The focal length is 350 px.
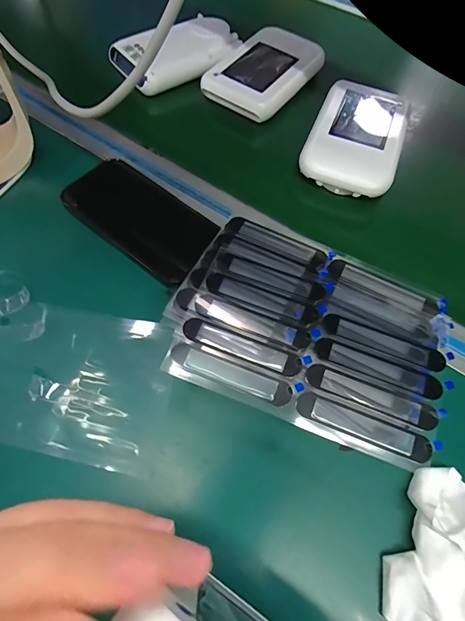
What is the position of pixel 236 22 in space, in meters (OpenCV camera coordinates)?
(0.006, -0.484, 0.596)

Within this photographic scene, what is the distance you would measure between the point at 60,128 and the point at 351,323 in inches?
14.51

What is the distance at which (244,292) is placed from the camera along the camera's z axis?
25.0 centimetres

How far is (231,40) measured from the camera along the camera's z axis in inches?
17.62

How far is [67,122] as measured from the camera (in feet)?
1.275

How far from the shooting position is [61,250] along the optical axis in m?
0.390

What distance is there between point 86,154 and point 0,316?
8.54 inches

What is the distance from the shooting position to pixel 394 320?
9.61 inches

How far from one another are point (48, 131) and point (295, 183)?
27.3cm

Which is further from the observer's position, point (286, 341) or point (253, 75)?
point (253, 75)

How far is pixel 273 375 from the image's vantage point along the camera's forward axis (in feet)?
0.735

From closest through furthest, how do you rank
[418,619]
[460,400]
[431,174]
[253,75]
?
1. [418,619]
2. [253,75]
3. [460,400]
4. [431,174]

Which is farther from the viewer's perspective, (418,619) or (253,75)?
(253,75)

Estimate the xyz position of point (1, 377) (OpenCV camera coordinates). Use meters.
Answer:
(-0.172, 0.050, 0.264)

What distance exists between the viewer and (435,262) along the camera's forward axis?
75.3cm

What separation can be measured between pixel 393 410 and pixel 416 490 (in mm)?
60

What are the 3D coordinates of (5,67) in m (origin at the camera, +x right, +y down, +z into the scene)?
(-0.189, -0.202, 0.294)

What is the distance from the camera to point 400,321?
243mm

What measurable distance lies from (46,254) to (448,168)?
749 millimetres

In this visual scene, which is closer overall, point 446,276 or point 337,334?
point 337,334

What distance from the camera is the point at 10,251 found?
0.348 m

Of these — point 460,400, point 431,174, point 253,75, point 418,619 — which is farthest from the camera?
point 431,174

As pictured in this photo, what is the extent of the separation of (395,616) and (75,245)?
1.370 feet
